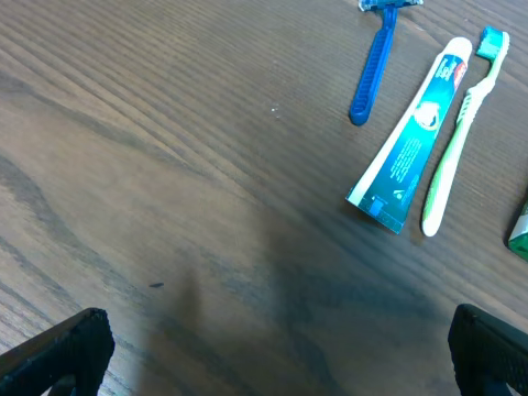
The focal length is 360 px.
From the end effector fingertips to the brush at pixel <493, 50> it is 0.26 m.
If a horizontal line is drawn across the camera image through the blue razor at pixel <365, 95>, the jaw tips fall below it.
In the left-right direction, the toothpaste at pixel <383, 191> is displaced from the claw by 0.06 m right.
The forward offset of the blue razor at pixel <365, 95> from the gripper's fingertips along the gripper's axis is 0.16 m.
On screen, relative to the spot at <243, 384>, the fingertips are higher.
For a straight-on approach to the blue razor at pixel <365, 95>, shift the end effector 0.06 m right and 0.03 m up.
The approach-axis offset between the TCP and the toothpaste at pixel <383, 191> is 0.10 m.
